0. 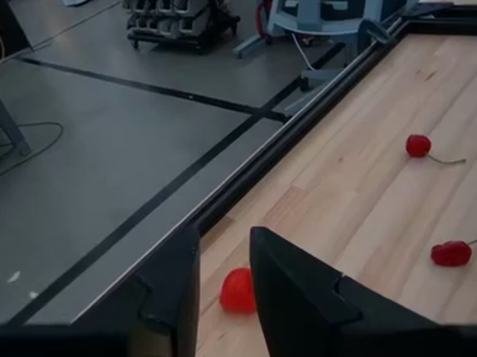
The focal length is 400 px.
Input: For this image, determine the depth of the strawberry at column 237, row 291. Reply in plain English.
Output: The strawberry at column 237, row 291 sits about 34 centimeters away.
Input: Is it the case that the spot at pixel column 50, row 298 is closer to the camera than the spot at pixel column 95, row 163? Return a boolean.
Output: True
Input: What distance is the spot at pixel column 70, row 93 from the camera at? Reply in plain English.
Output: 315 centimeters from the camera.
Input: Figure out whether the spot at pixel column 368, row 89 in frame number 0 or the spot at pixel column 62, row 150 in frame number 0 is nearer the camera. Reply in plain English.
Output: The nearer one is the spot at pixel column 368, row 89 in frame number 0.
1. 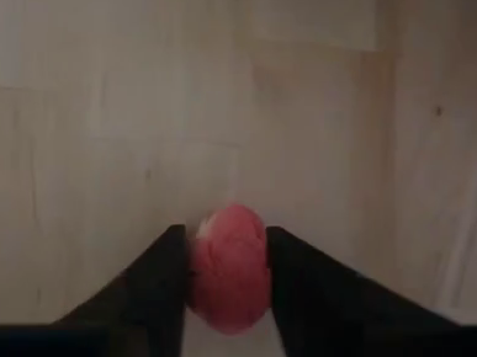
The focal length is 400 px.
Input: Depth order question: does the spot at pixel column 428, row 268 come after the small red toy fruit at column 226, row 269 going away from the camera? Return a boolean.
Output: True
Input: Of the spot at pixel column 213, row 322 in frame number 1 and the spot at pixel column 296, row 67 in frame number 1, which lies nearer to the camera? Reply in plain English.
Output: The spot at pixel column 213, row 322 in frame number 1 is closer.
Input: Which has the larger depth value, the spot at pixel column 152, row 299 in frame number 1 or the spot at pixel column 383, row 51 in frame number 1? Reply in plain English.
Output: The spot at pixel column 383, row 51 in frame number 1.
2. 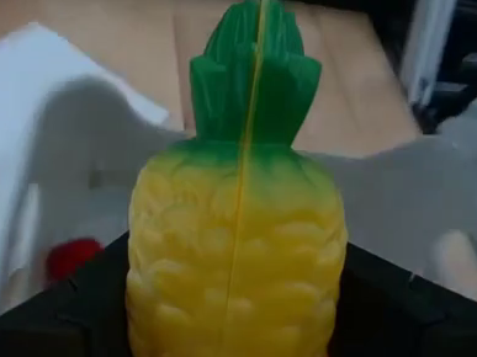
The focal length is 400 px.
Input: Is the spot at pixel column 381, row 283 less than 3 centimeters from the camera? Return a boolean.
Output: False
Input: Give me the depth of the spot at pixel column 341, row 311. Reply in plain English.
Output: The camera is 9 centimeters from the spot at pixel column 341, row 311.
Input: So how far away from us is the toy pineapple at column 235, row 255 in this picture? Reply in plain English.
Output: Somewhere near 7 centimeters.
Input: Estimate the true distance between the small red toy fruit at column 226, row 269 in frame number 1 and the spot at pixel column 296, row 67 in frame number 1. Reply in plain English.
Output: My estimate is 7 centimeters.
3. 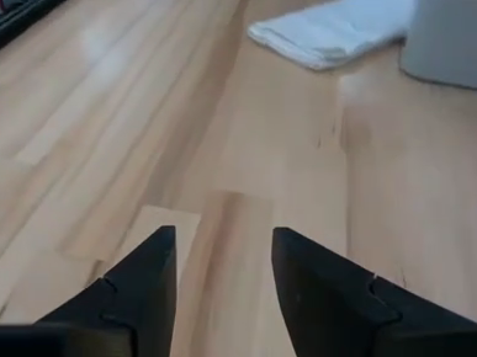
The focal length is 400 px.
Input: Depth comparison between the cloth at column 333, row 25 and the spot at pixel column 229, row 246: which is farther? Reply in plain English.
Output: It would be the cloth at column 333, row 25.
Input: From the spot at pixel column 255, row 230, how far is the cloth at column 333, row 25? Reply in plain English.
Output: Looks like 32 centimeters.
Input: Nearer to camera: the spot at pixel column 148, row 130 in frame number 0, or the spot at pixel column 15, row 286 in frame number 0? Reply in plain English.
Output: The spot at pixel column 15, row 286 in frame number 0 is nearer.
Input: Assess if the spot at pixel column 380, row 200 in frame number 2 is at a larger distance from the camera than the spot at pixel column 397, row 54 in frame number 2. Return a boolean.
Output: False
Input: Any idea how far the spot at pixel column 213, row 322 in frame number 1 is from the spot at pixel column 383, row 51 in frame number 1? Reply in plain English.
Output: Somewhere around 10 centimeters.
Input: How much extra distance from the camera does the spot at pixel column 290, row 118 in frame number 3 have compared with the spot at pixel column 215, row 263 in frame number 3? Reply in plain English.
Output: Around 11 centimeters deeper.
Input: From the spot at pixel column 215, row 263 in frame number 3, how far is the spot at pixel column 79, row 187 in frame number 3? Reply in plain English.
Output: Approximately 12 centimeters.
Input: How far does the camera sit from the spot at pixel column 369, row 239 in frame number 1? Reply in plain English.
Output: It's about 13 centimeters away.
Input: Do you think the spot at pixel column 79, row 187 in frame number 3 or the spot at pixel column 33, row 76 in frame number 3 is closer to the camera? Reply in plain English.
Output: The spot at pixel column 79, row 187 in frame number 3, I think.
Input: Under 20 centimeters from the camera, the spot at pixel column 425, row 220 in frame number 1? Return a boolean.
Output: True
